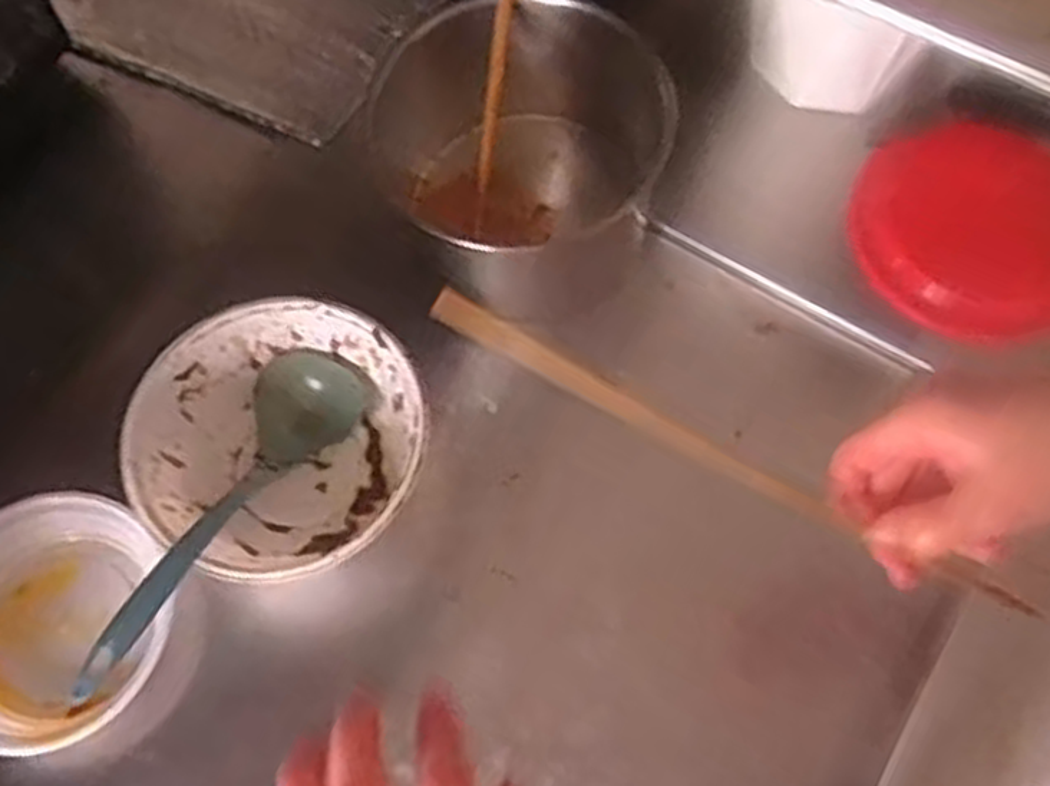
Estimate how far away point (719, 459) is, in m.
0.410
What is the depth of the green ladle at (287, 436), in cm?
56.5
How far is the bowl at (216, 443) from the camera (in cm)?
59.7
